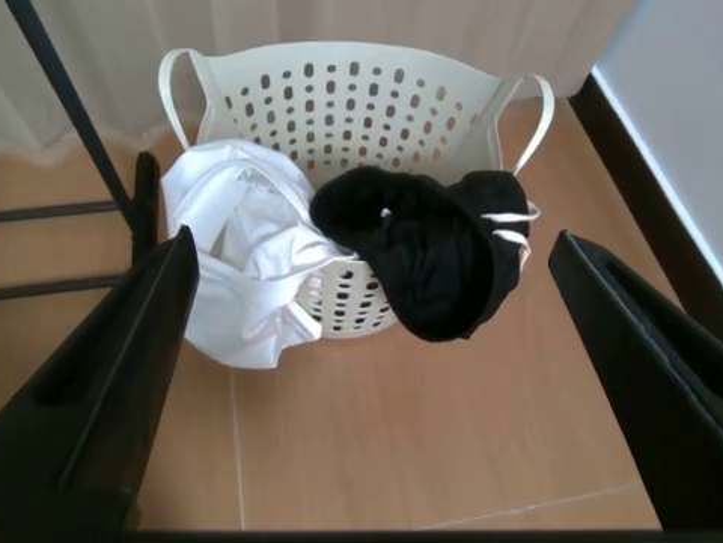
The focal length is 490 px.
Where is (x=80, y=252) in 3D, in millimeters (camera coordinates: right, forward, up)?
(-518, 878, 35)

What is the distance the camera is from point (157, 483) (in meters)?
0.700

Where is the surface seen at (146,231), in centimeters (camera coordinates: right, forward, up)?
(-39.0, 87.3, 7.3)

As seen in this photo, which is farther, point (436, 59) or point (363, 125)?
point (363, 125)

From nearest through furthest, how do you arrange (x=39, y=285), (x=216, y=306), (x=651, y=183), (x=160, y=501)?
(x=216, y=306) → (x=160, y=501) → (x=39, y=285) → (x=651, y=183)

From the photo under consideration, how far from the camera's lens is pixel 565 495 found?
75.7cm

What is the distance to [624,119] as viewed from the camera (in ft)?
3.511

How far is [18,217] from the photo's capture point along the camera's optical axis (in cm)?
89.0

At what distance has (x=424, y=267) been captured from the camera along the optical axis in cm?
52.3

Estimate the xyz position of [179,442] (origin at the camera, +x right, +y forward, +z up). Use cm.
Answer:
(-27.7, 73.3, -26.1)

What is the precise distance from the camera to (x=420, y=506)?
0.725 m

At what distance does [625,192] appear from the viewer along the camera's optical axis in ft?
3.552

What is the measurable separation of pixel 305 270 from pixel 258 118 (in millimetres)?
382

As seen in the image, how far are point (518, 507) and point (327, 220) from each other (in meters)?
0.522

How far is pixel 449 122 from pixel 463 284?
0.359 meters

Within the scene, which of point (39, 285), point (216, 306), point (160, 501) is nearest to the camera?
point (216, 306)

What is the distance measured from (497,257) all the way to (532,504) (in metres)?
0.450

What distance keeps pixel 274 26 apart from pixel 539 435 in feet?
2.788

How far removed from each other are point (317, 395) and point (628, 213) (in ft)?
2.527

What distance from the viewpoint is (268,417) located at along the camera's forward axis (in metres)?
0.768

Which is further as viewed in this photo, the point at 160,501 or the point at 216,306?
the point at 160,501

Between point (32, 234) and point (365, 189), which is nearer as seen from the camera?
point (365, 189)

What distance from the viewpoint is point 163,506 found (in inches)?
27.02
